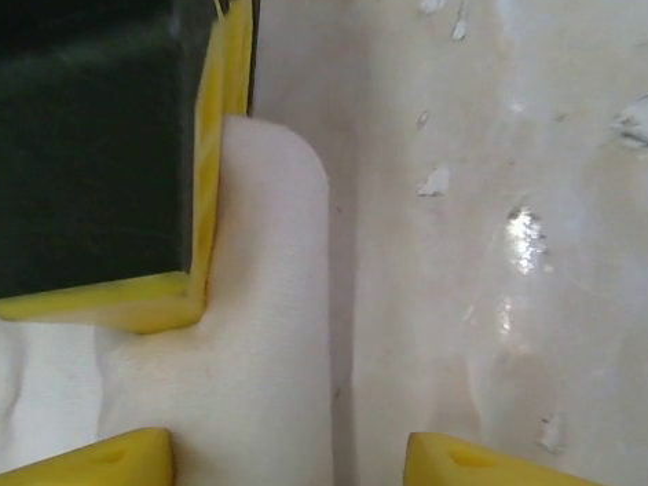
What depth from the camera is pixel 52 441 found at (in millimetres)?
135

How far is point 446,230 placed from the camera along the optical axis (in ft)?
0.385

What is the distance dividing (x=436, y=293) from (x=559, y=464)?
0.125 feet

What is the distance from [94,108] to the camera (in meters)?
0.060

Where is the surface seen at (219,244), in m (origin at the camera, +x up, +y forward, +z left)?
(0.000, 0.102, 0.020)

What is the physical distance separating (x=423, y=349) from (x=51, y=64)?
0.279ft

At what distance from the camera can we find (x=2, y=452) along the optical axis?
13.8cm

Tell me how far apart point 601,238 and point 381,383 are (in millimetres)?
51

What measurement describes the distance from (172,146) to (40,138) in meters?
0.016

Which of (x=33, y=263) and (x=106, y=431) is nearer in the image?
(x=33, y=263)

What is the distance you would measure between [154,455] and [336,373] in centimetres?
4.7

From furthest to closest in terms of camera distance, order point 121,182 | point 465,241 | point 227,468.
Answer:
point 465,241 > point 227,468 > point 121,182

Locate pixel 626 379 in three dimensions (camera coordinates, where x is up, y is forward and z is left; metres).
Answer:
(-0.024, 0.099, -0.054)

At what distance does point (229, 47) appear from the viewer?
0.095 meters

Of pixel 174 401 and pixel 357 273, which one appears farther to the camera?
pixel 357 273

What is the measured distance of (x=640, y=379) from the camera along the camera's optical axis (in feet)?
0.321

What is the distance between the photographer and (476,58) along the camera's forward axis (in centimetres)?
12.6

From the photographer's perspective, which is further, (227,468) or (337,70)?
(337,70)

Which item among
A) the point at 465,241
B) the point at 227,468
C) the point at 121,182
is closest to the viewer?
the point at 121,182

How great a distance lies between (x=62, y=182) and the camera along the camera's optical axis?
0.217 ft

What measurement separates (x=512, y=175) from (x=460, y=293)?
27 mm

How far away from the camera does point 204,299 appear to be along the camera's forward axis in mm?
98

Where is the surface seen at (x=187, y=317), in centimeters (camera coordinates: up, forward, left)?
(-1.3, 9.3, 2.4)
